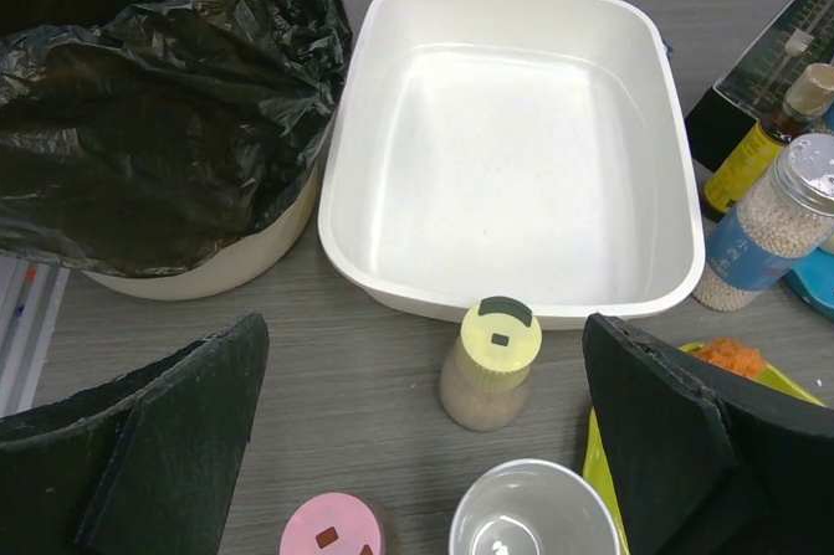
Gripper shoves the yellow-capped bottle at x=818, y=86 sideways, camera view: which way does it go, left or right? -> right
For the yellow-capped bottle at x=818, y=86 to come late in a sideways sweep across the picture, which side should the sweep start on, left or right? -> left
